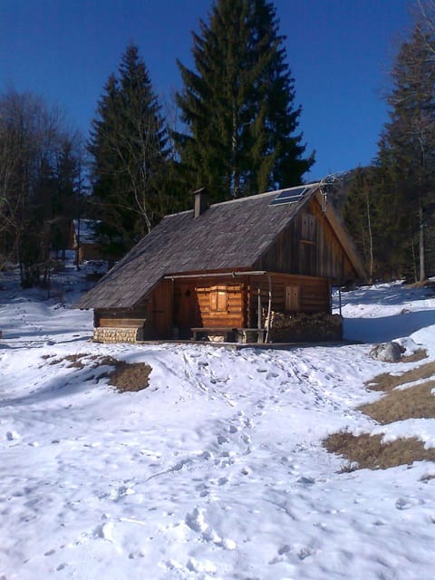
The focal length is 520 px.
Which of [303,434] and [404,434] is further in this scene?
[303,434]

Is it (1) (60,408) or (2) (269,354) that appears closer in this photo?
(1) (60,408)

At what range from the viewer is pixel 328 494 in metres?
5.91

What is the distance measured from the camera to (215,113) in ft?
100

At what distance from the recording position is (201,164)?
98.9 feet

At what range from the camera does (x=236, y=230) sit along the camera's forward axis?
754 inches

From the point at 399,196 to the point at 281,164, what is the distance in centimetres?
816

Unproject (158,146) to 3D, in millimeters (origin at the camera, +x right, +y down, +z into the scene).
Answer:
(-3784, -9157, 33438)

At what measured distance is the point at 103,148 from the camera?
118 feet

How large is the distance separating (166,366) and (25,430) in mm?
4212

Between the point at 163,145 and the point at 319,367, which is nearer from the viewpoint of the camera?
the point at 319,367

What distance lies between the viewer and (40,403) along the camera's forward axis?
12.4 meters

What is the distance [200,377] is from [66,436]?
158 inches

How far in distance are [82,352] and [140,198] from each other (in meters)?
19.3

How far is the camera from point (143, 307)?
18469mm

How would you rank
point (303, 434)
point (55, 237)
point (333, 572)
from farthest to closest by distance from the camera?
1. point (55, 237)
2. point (303, 434)
3. point (333, 572)

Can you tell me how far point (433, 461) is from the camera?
20.8 feet

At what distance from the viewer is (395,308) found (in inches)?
999

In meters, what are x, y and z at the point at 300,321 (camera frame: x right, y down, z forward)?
(2.83, 1.07, 17.92)

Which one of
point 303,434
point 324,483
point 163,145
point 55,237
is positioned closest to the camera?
point 324,483

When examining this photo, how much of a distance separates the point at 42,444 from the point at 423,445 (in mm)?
6315

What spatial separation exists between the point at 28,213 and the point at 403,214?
24609 millimetres

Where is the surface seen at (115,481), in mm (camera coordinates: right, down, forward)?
(-1371, 2577, 7051)
